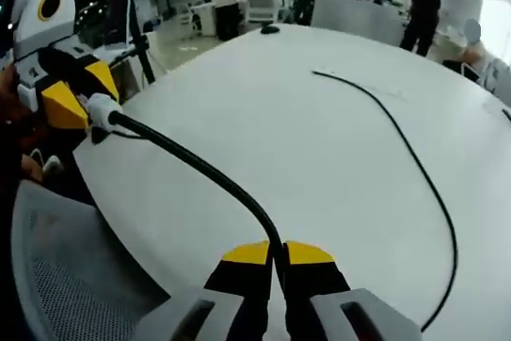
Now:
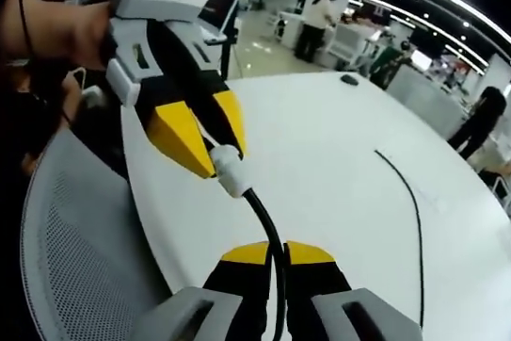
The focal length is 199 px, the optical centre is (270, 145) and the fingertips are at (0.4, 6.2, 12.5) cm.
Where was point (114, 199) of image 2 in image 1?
[86, 225]
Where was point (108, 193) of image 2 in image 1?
[80, 221]
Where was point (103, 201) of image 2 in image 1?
[76, 228]
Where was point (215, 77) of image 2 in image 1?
[89, 59]
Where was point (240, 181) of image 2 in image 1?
[107, 108]
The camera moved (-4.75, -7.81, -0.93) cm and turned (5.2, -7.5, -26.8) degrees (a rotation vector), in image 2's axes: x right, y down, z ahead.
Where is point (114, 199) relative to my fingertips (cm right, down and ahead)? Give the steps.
Match in image 1: (86, 225)
Lens distortion: too large to triangulate
Depth by eye ≈ 23.0 cm
Right of the camera ≈ -24.2 cm
Down from the camera ≈ 8.3 cm
Offset = (right, down, depth) - fingertips = (-24.2, 8.3, 23.0) - (0.4, 6.2, 12.5) = (-24.6, 2.1, 10.5) cm
Would closing now pinch that exact spot? no
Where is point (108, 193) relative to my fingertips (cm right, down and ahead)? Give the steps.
Match in image 1: (80, 221)
Lens distortion: too large to triangulate
Depth by eye ≈ 22.3 cm
Right of the camera ≈ -24.7 cm
Down from the camera ≈ 7.4 cm
Offset = (right, down, depth) - fingertips = (-24.7, 7.4, 22.3) - (0.4, 6.2, 12.5) = (-25.1, 1.2, 9.8) cm
Would closing now pinch that exact spot? no
